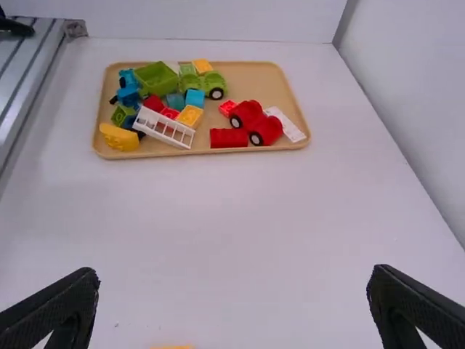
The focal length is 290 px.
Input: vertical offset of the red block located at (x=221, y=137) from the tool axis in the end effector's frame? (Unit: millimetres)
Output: For the arm to point straight at the red block located at (x=221, y=137), its up/down shift in the gripper's frame is 76 mm down.
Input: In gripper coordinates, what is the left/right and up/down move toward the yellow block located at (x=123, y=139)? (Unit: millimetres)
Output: Move the gripper 173 mm left and 68 mm down.
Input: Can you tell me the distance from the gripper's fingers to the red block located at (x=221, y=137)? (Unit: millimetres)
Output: Estimated at 399 mm.
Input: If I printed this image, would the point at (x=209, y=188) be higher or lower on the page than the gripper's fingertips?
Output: The point at (x=209, y=188) is higher in the image.
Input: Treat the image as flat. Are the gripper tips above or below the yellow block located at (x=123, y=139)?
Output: In the image, the gripper tips are below the yellow block located at (x=123, y=139).
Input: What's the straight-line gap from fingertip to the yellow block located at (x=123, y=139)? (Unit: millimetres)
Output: 400 mm in a straight line.
